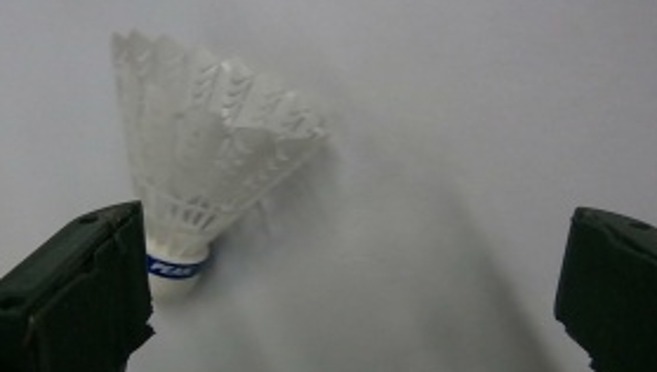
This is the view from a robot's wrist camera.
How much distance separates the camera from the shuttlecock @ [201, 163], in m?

0.117 metres

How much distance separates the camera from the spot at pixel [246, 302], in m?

0.171 metres

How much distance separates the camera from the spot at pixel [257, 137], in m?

0.110 metres

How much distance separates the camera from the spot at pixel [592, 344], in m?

0.082 metres

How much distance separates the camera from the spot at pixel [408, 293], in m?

0.157 metres

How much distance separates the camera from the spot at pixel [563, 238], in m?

0.148 metres

